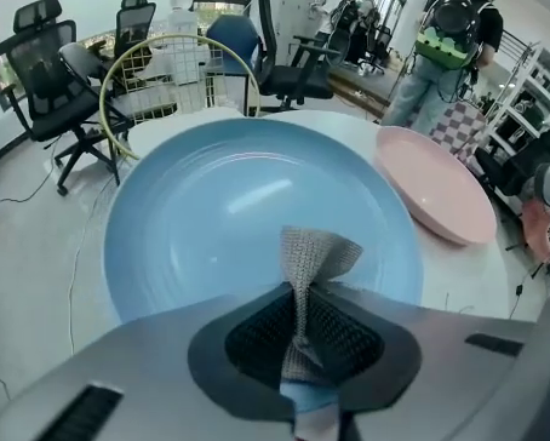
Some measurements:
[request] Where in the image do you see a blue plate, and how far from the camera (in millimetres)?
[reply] (210, 218), 167 millimeters
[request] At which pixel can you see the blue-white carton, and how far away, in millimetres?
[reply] I can't answer that: there isn't a blue-white carton in the photo.
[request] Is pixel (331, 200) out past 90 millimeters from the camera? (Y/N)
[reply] Y
